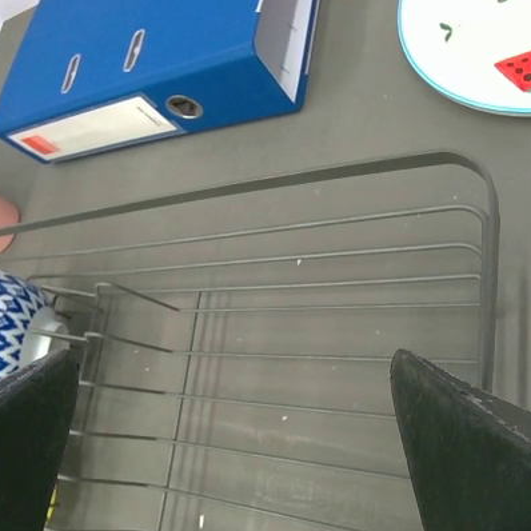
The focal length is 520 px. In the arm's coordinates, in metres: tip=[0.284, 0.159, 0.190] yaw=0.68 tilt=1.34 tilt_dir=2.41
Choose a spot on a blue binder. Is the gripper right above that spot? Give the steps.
Blue binder: at (135, 54)
Spot straight below the gripper: (415, 441)
Error right in the image ≈ -0.158 m
Error up in the image ≈ 0.300 m
Image right, in the arm's axes = (cos(yaw), sin(yaw)) = (cos(0.68), sin(0.68)) = (0.778, 0.629)
Image up, in the arm's axes = (-sin(yaw), cos(yaw)) = (-0.629, 0.778)
Move = error right × image right + error up × image up = -0.158 × (0.778, 0.629) + 0.300 × (-0.629, 0.778) = (-0.312, 0.134) m
New position = tip + move = (0.284, 0.159) + (-0.312, 0.134) = (-0.028, 0.293) m
Length of the move = √((-0.312)² + 0.134²) = 0.340 m
Lined up (within 0.02 m)? 0.340 ≥ 0.02, so no
